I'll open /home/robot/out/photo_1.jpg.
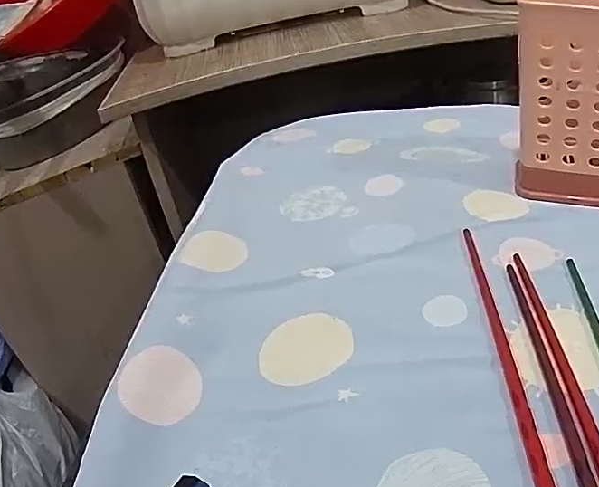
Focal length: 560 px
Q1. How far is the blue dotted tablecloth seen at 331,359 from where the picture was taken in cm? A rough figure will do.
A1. Roughly 28 cm from the viewpoint.

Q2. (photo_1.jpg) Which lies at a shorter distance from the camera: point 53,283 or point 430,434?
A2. point 430,434

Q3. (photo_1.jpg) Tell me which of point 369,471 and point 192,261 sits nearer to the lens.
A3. Looks like point 369,471.

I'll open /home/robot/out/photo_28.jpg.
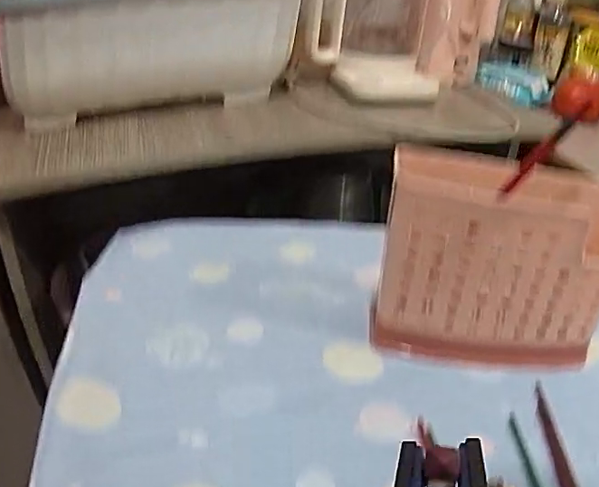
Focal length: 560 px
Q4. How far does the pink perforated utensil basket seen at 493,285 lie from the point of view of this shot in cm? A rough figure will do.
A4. Looks like 38 cm.

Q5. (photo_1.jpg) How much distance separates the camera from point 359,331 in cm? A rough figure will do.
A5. Depth: 30 cm.

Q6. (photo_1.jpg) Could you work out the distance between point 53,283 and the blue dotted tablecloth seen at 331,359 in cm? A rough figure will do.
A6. Just about 62 cm.

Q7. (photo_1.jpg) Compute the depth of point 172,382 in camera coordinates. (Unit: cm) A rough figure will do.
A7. That's 29 cm.

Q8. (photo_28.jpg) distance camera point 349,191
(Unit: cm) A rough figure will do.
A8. Maybe 85 cm.

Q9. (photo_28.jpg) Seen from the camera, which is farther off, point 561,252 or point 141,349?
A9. The more distant is point 141,349.

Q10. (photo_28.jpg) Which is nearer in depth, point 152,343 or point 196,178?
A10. Point 152,343.

